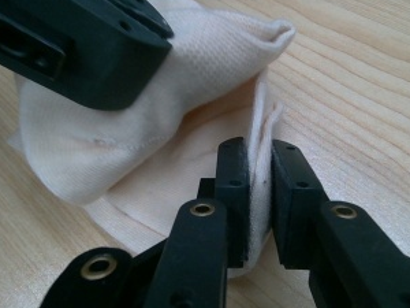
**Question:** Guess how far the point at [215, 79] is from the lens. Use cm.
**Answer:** 7.7 centimeters.

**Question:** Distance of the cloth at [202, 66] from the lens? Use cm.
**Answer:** 7.5 centimeters, roughly.

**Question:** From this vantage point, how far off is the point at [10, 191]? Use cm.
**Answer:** 12.6 centimeters or so.

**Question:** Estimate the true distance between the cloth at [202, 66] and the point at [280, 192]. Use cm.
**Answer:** Looks like 3.7 centimeters.

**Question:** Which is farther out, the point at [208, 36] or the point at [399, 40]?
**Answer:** The point at [399, 40].

